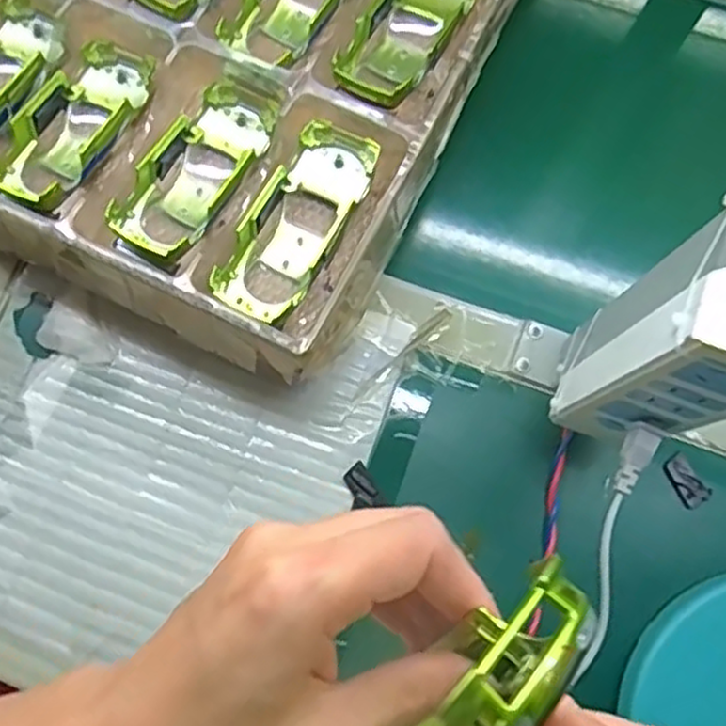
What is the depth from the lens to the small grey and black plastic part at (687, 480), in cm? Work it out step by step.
Edges: (666, 459), (702, 504)
Physical size across the view: about 3.7 cm
Size in pixels = sqrt((702 - 666)^2 + (504 - 459)^2) = 58 px
Focal length: about 730 px
Distance = focal length * physical size / size in pixels = 730 * 3.7 / 58 = 46.6 cm
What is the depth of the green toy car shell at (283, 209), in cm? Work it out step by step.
Edges: (351, 132), (239, 312)
Physical size across the view: about 13.0 cm
Size in pixels = sqrt((351 - 239)^2 + (312 - 132)^2) = 212 px
Distance = focal length * physical size / size in pixels = 730 * 13.0 / 212 = 44.8 cm
